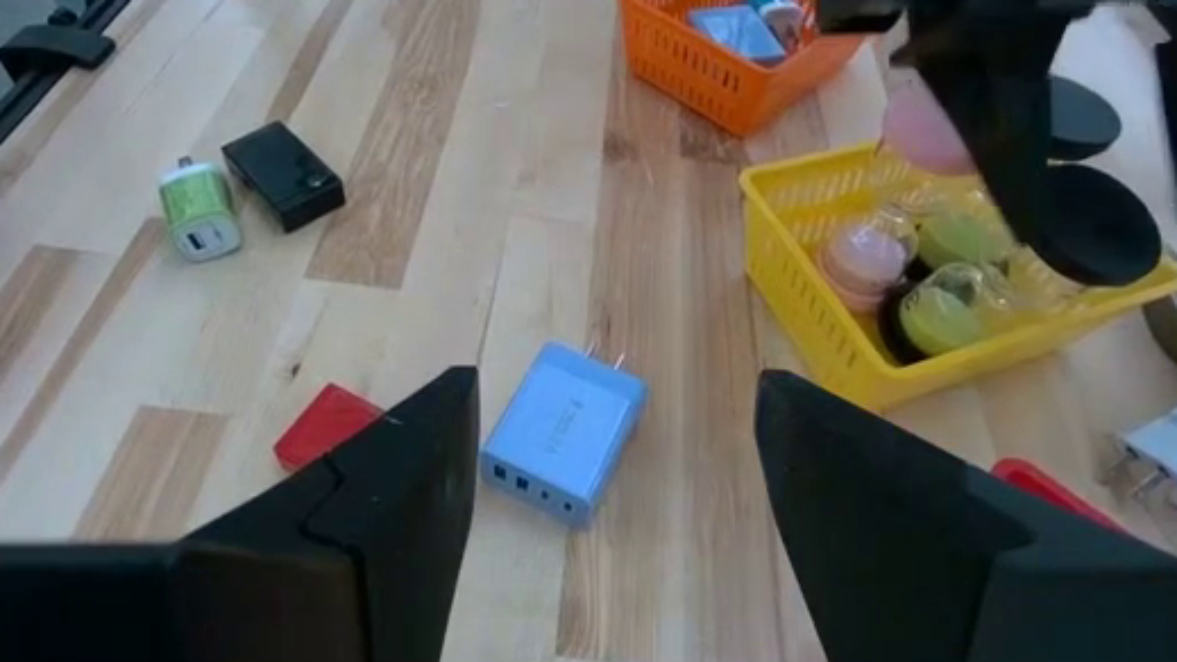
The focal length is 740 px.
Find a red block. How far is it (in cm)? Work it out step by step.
Location: (339, 413)
Edges: (285, 468), (355, 398)
Apparent size = √((355 - 285)² + (468 - 398)²) = 99 px
Actual size ≈ 3.6 cm
Distance from the camera = focal length × actual size / apparent size = 740 × 3.6 / 99 = 26.9 cm
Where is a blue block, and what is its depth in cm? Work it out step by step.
Location: (572, 416)
Edges: (528, 501), (598, 361)
Apparent size = √((598 - 528)² + (501 - 361)²) = 157 px
Actual size ≈ 5.9 cm
Distance from the camera = focal length × actual size / apparent size = 740 × 5.9 / 157 = 27.8 cm
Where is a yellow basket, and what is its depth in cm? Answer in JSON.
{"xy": [813, 191], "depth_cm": 34.1}
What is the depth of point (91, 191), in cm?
36.8
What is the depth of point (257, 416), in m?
0.295
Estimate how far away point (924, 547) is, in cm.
6.6
